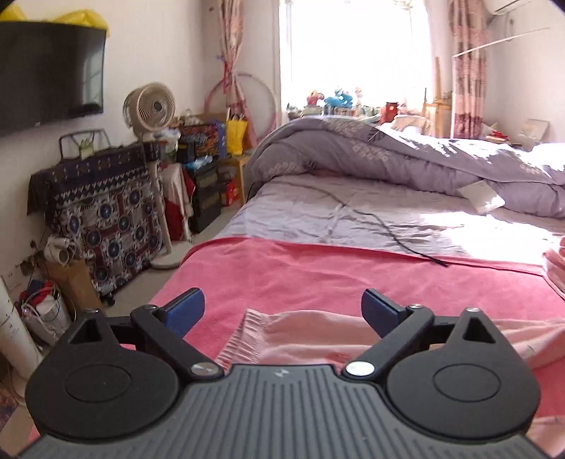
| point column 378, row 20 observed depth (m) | 2.19 |
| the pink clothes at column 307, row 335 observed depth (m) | 0.24 |
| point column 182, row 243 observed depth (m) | 1.56 |
